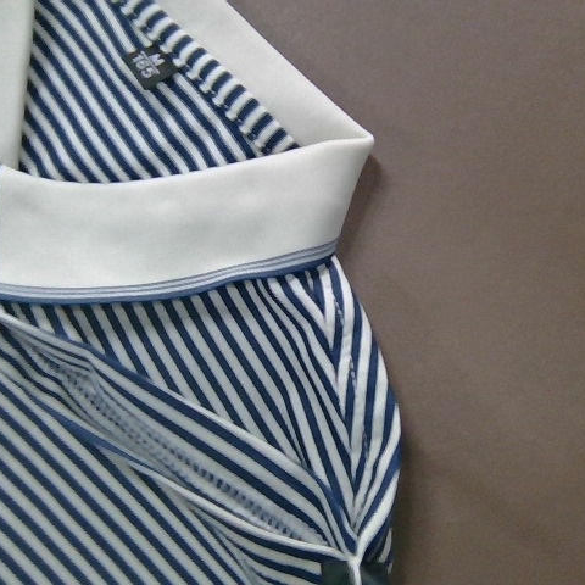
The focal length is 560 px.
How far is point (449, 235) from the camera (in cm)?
19.1
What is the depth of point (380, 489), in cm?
17.1
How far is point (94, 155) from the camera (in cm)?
20.0
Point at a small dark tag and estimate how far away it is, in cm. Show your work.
Pixel: (151, 66)
Opposite edges: (134, 74), (167, 54)
Apparent span = √((167 − 134)² + (74 − 54)²) = 39 px
Physical span ≈ 1.4 cm
Distance from the camera = focal length × physical span ÷ apparent span = 560 × 1.4 ÷ 39 = 20.1 cm
